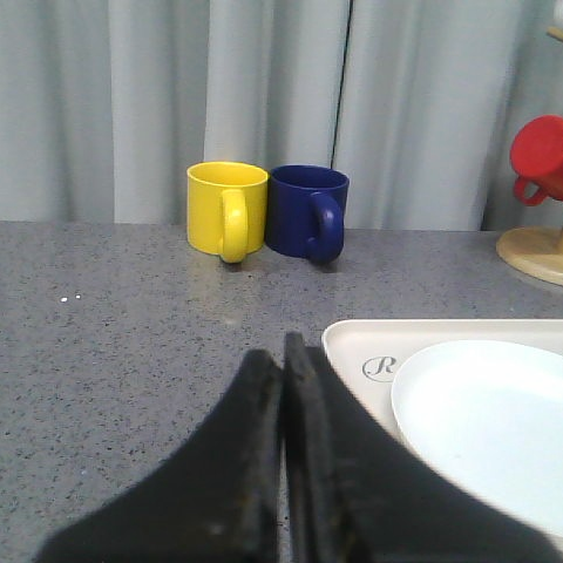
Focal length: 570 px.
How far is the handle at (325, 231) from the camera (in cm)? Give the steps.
Real size: about 7.0 cm
Opposite edges: (325, 194), (325, 262)
Size in the image = 262 - 194 = 68 px
Depth = focal length * real size / size in the image = 570 * 7.0 / 68 = 58.7 cm
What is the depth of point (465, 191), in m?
0.713
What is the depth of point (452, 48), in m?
0.641
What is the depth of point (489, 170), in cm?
70.8
